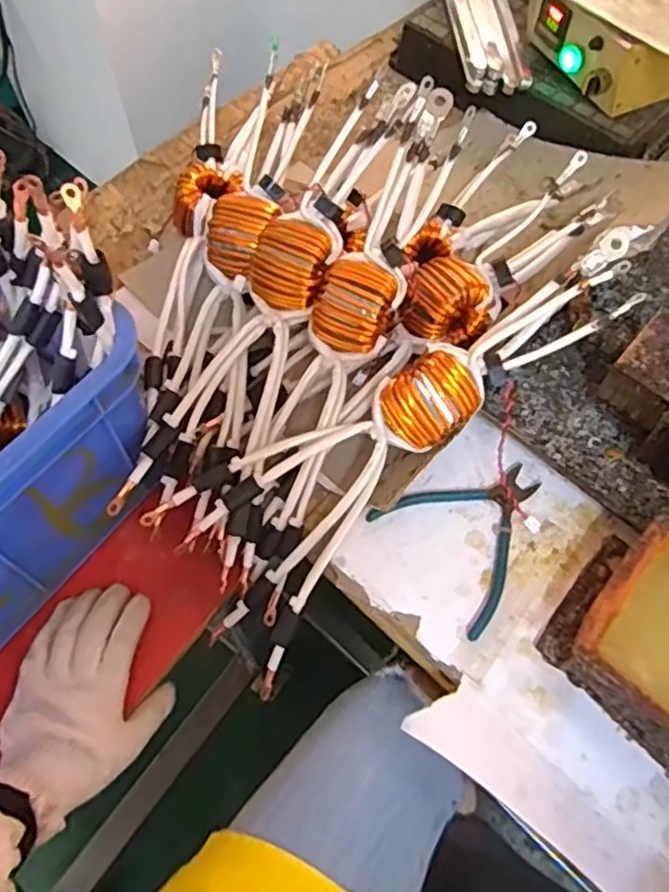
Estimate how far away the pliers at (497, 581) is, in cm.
55.4
